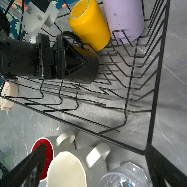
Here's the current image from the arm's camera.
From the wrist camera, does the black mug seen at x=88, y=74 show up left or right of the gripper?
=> left
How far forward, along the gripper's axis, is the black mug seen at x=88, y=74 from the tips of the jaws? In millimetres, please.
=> 156
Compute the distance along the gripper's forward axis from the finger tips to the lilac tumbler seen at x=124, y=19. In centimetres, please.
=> 19.5
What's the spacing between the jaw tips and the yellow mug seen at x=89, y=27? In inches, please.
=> 9.3
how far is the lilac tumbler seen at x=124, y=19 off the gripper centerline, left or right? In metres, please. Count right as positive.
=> 0.065
